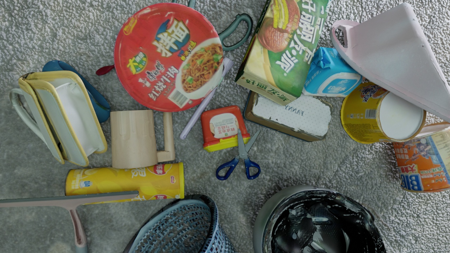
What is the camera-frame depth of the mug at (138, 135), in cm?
61.9
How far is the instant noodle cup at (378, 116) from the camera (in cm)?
67.0
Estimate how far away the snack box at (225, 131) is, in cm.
63.6
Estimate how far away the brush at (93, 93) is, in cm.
58.9
